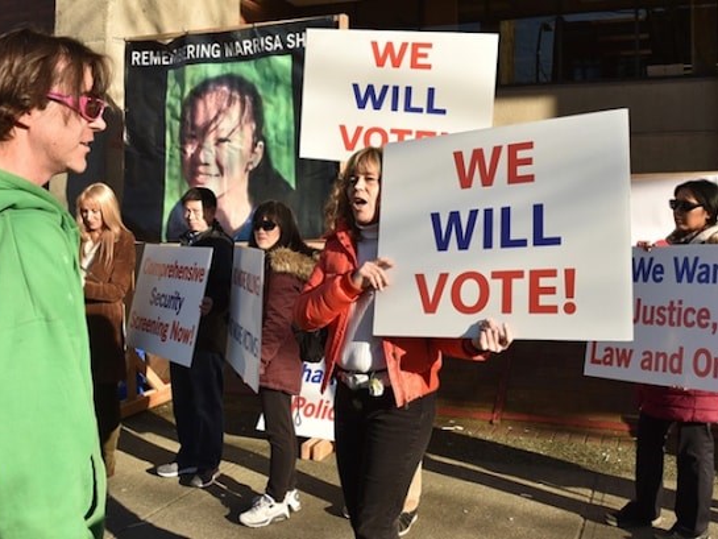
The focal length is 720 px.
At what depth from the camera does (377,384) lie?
2652 mm

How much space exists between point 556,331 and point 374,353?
686mm

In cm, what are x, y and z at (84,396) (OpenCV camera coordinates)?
(-51, 23, 132)

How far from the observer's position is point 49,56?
141 centimetres

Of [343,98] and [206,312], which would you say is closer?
[343,98]

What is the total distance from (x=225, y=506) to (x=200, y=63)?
433cm

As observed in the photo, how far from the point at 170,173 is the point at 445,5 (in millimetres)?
5587

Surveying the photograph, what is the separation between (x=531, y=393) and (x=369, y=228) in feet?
13.1

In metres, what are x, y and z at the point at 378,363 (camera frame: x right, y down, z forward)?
(0.07, 0.35, 2.70)

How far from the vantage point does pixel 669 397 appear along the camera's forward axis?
3846mm

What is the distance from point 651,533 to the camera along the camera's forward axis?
4000mm

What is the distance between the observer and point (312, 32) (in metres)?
3.94

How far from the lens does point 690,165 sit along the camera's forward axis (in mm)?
8940

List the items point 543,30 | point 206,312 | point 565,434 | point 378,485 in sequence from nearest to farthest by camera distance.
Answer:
point 378,485, point 206,312, point 565,434, point 543,30

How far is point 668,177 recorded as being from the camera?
5.54 meters

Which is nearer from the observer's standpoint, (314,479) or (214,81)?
(314,479)

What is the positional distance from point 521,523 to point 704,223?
6.46 ft

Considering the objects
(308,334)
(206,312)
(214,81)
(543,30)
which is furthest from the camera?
(543,30)

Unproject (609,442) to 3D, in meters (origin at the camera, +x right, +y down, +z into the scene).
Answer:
(1.92, 1.33, 5.57)

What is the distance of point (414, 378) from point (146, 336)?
8.80 feet

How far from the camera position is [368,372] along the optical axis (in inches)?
106

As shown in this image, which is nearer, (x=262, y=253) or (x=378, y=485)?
(x=378, y=485)

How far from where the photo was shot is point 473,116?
367 cm
